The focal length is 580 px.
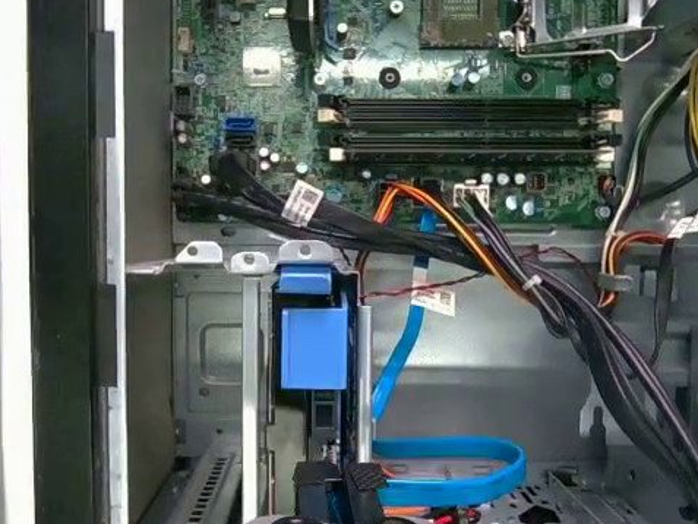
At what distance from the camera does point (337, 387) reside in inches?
7.40

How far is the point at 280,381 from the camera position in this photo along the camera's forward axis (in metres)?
0.190

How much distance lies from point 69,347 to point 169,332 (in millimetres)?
162

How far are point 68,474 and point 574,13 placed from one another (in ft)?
1.085

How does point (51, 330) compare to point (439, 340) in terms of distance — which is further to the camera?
point (439, 340)

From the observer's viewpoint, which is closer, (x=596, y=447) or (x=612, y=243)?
(x=612, y=243)

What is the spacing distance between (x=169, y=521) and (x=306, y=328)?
0.422 ft

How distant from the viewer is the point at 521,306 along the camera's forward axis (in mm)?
353

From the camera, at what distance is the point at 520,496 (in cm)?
32.9

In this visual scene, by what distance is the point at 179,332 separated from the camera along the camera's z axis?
0.337m

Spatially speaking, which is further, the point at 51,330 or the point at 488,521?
the point at 488,521

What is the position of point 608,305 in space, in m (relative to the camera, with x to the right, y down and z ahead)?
(0.132, 0.022, 0.310)

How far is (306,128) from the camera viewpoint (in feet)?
1.060

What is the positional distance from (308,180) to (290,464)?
0.173 meters

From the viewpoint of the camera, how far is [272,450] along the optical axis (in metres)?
0.192

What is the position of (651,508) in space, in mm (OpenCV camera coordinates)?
(151, 123, 301)

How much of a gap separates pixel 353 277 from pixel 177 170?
0.531ft

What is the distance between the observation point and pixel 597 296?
0.334 metres

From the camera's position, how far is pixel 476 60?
32.8 centimetres

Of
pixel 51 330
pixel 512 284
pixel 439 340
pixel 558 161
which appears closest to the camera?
pixel 51 330

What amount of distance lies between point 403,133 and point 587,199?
109mm

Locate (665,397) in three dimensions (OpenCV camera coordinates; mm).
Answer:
(127, 55, 244)

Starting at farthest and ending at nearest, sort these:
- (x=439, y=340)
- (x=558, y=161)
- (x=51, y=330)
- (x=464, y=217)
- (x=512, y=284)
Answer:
(x=439, y=340) > (x=558, y=161) > (x=464, y=217) > (x=512, y=284) > (x=51, y=330)
